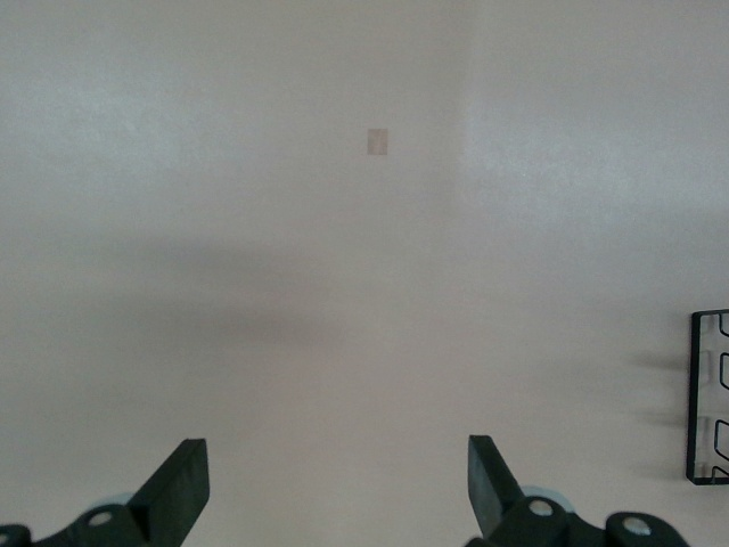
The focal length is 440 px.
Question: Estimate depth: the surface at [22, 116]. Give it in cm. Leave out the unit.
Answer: 52.8

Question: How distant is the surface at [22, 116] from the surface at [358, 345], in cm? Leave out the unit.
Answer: 49.3

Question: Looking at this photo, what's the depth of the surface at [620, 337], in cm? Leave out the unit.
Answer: 54.3

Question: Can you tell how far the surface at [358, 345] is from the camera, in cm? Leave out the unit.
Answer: 55.6

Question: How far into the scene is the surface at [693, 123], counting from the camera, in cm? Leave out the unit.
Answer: 50.3

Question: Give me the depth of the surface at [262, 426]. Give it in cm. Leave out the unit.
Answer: 57.6

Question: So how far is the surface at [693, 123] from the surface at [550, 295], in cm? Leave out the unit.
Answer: 25.2

